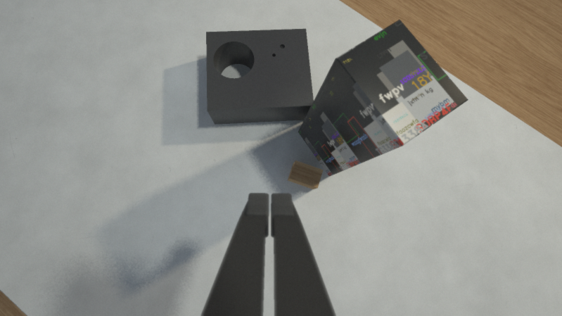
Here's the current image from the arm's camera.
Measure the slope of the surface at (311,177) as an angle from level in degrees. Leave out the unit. 0
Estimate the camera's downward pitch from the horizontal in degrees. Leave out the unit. 79
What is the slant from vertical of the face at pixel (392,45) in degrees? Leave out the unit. 90
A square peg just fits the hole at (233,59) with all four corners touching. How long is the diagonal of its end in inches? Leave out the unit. 2
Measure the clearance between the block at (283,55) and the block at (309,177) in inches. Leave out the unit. 2
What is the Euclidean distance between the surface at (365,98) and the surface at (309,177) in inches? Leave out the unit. 6
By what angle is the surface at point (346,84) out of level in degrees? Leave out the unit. 90
